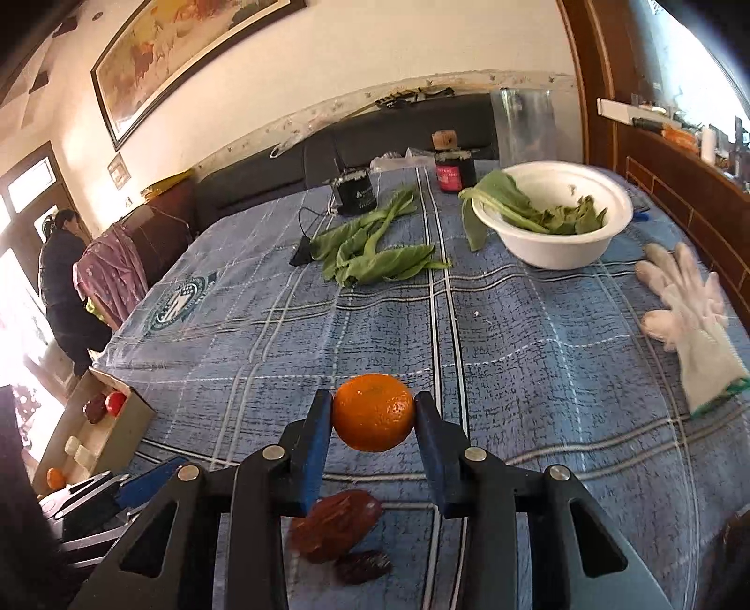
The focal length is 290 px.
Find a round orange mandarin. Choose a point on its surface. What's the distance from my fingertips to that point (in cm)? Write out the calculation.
Where the fingertips would meet: at (373, 403), depth ≈ 12.9 cm
Round orange mandarin: at (374, 412), depth ≈ 10.9 cm
Ahead = object depth - fingertip depth = 10.9 - 12.9 = -2.0 cm
Right of the fingertips ≈ 0.0 cm
Down from the fingertips ≈ -0.2 cm
Total distance = sqrt(ahead^2 + right^2 + down^2) = sqrt((-2.0)^2 + 0.0^2 + (-0.2)^2) = 2.0 cm
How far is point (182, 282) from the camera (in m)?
0.434
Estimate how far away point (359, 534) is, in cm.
10.6
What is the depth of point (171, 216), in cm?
133.8
